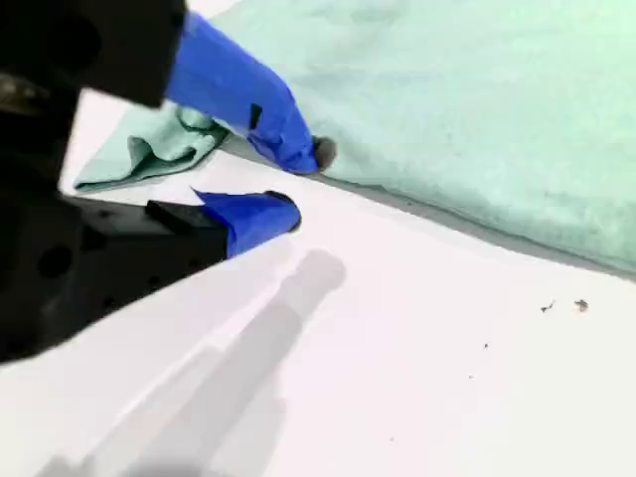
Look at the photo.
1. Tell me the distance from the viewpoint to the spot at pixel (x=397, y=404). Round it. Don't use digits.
Four inches
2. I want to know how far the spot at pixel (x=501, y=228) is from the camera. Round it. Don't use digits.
Four inches
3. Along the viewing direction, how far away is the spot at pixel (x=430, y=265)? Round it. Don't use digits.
Five inches
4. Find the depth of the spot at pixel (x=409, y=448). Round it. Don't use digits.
Four inches
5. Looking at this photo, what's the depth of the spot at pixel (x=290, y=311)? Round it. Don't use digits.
Five inches
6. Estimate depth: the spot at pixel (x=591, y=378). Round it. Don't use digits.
Three inches
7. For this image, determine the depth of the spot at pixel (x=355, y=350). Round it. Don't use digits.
Four inches
